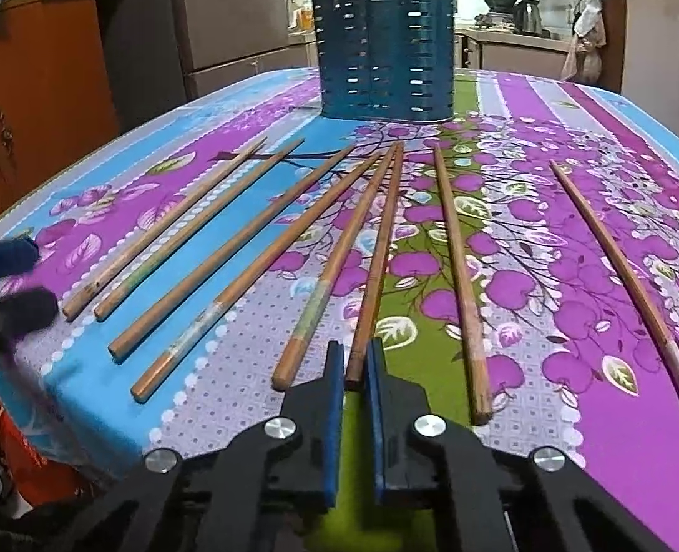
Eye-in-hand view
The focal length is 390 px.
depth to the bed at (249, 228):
Not in the image.
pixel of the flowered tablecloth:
(571, 248)
